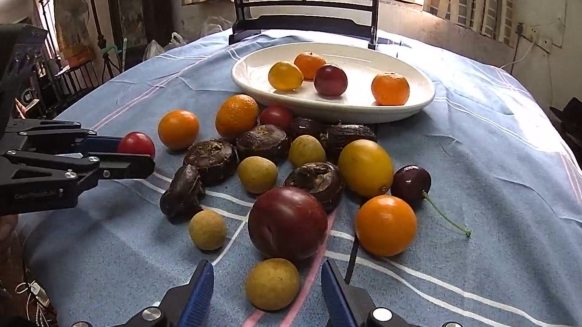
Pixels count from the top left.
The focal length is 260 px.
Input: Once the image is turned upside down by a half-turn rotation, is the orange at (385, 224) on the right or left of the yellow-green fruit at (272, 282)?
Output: left
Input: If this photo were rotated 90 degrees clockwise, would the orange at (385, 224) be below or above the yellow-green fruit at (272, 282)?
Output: below
